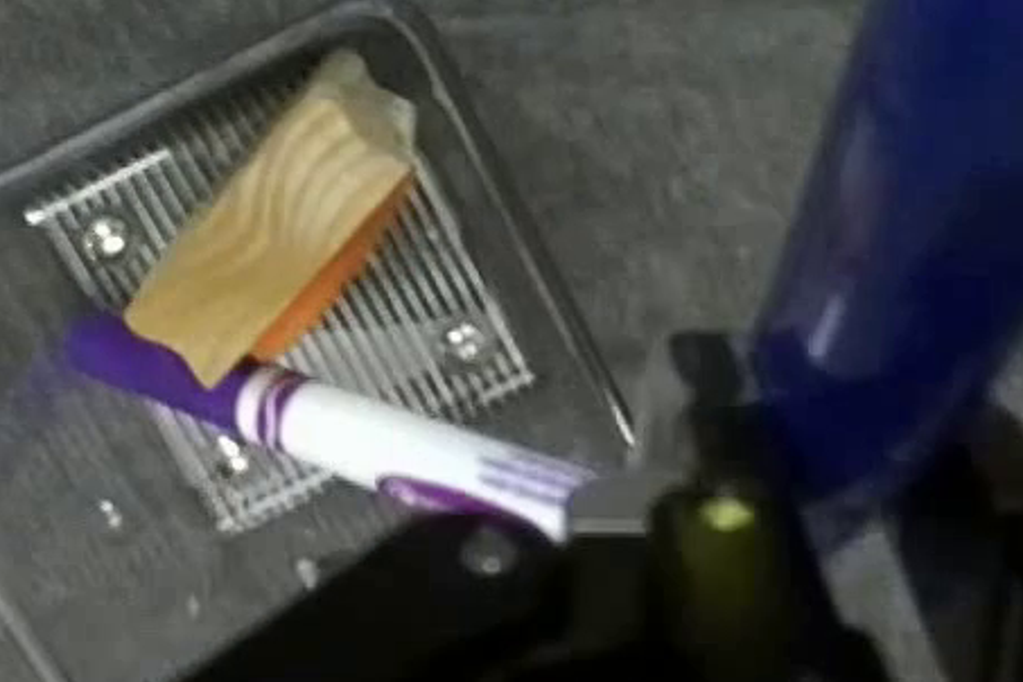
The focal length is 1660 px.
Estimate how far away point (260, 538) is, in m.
0.337
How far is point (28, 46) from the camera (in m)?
0.311
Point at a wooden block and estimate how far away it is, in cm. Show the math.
Pixel: (251, 276)
Edges: (228, 178), (349, 281)
Size in the image = √((349 - 228)² + (281 - 178)²) = 159 px
True size ≈ 2.6 cm
Distance from the camera = focal length · true size / size in the image = 1660 · 2.6 / 159 = 27.1 cm
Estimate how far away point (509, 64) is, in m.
0.314
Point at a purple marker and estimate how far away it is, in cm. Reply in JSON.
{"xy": [412, 457], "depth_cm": 27.0}
